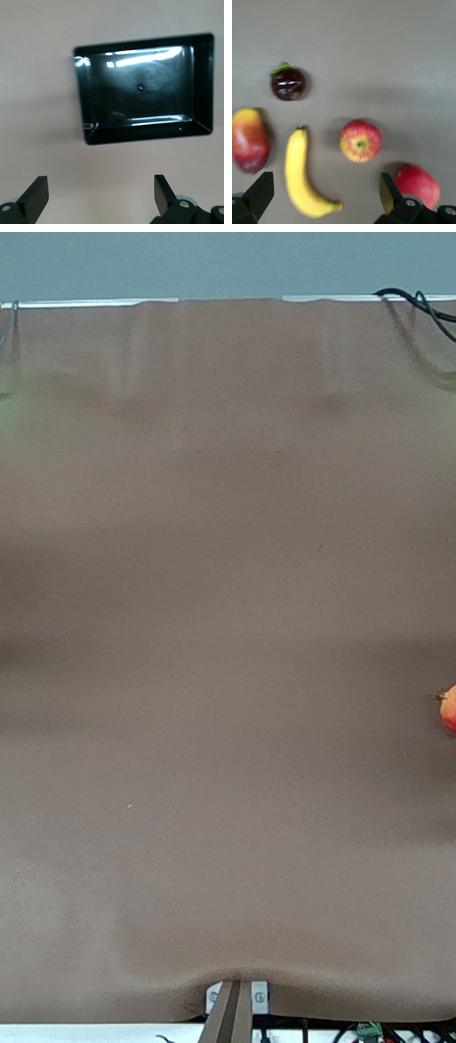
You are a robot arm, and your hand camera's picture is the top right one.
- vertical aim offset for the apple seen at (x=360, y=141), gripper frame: 0.5 centimetres up.
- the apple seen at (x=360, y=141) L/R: Right.
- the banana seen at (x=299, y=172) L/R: Left.
